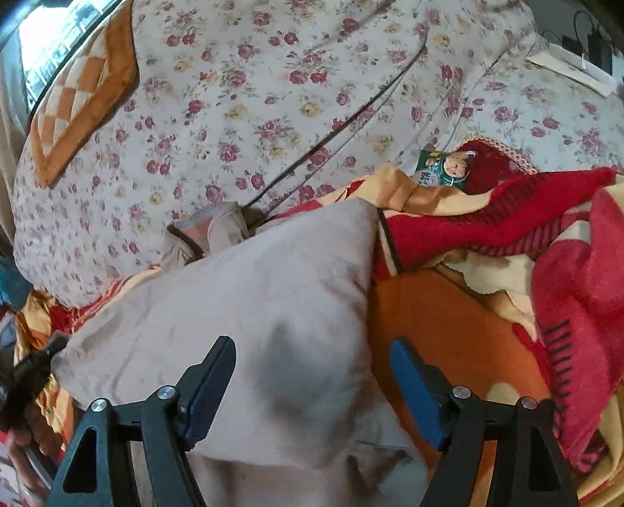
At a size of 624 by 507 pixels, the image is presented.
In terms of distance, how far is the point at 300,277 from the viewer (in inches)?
6.94

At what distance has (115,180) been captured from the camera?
33.9 centimetres

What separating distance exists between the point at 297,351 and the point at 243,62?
37.3cm

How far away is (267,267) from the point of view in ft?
0.648

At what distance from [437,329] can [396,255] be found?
7.2 cm

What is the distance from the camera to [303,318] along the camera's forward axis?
0.503 feet

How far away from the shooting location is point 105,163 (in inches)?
12.94

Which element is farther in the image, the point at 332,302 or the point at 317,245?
the point at 317,245

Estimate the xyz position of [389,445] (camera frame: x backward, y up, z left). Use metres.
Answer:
(-0.094, -0.092, -0.038)

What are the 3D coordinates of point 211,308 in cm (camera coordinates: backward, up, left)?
(-19.4, -4.4, 8.2)

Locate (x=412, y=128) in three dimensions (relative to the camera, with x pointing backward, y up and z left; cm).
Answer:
(-27.7, 16.0, -12.6)

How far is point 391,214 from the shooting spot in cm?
23.9

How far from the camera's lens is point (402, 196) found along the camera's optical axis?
23.7cm

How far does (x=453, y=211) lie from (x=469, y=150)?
95 mm

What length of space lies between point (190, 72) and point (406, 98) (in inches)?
12.09

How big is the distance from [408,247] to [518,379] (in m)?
0.138

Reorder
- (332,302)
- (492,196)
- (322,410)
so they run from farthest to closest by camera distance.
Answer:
(492,196)
(332,302)
(322,410)

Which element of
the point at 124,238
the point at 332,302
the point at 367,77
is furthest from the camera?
the point at 124,238

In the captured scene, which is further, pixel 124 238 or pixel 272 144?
pixel 124 238

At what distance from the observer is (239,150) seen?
306mm

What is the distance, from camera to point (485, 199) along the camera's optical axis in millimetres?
189

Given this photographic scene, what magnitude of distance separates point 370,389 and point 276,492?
9.2cm

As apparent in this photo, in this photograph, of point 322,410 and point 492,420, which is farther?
point 322,410
